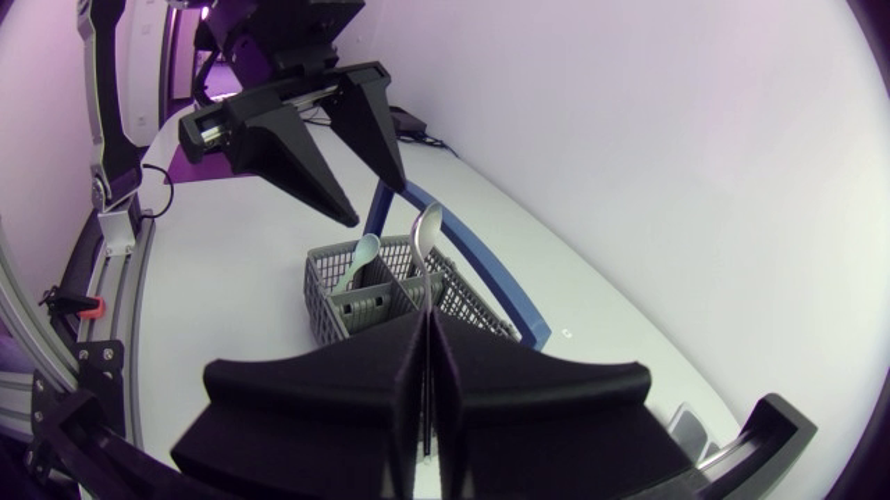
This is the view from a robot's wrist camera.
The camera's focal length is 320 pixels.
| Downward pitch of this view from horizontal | 34 degrees |
